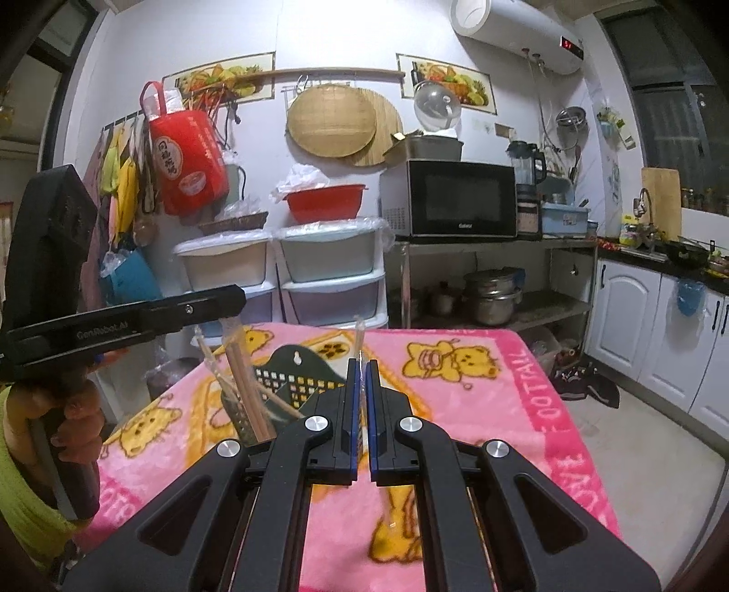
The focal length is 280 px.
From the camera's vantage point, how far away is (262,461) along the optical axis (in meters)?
0.068

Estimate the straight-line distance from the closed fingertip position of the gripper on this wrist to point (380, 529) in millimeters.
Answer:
240

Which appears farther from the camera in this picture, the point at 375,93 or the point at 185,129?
the point at 375,93

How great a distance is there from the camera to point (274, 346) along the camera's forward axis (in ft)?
2.361

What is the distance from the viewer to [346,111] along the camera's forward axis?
1.011m

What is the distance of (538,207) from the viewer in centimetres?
95.2

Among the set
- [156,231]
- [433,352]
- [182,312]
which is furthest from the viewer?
[156,231]

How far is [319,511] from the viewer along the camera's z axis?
259 mm

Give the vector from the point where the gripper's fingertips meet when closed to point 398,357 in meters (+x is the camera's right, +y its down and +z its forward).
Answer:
(0.083, 0.094, 0.491)

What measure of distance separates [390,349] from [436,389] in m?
0.192

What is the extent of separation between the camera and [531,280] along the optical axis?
1486mm

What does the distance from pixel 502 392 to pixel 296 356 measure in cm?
36.9

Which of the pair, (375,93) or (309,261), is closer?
(309,261)

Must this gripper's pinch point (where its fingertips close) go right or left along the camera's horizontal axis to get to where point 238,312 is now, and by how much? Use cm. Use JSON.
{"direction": "left", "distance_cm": 7.8}

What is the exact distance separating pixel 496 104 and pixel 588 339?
56.96 inches

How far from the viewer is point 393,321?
1.101 metres

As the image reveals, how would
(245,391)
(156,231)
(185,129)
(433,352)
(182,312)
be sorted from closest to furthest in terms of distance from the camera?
(182,312)
(245,391)
(433,352)
(185,129)
(156,231)

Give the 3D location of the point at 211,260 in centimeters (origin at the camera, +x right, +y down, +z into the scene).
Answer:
(-48.0, -12.6, 79.8)

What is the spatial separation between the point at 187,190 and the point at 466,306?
1208 mm

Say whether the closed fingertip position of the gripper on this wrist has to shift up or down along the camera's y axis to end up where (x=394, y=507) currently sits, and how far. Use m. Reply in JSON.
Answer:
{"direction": "down", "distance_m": 0.207}

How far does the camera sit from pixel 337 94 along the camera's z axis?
98.5cm

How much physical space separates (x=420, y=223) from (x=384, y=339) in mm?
401

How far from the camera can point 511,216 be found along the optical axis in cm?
84.5

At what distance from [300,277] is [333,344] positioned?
0.900 ft

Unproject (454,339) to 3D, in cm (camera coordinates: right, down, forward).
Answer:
(23.6, 10.3, 68.0)

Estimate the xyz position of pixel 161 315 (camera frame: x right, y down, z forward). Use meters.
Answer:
(-0.097, 0.008, 0.110)
